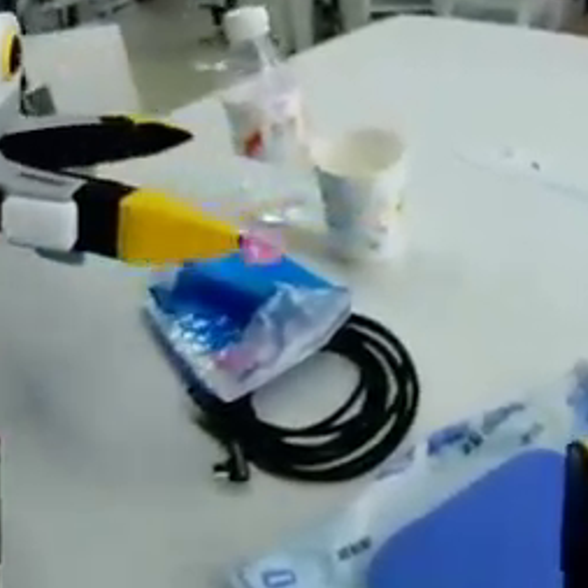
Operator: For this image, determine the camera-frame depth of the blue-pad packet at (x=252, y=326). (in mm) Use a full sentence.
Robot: The blue-pad packet at (x=252, y=326) lies at roughly 251 millimetres from the camera.
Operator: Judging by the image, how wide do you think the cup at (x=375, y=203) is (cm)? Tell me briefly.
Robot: The cup at (x=375, y=203) is roughly 5.4 centimetres across.
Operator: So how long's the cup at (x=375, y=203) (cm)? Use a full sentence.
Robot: At full length, the cup at (x=375, y=203) measures close to 9.6 centimetres.
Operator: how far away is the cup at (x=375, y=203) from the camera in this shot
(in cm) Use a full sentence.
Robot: From the viewpoint of this photo, the cup at (x=375, y=203) is 31.6 centimetres away.
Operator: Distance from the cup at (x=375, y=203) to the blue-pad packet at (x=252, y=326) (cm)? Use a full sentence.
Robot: The Euclidean distance from the blue-pad packet at (x=252, y=326) to the cup at (x=375, y=203) measures 12.2 centimetres.
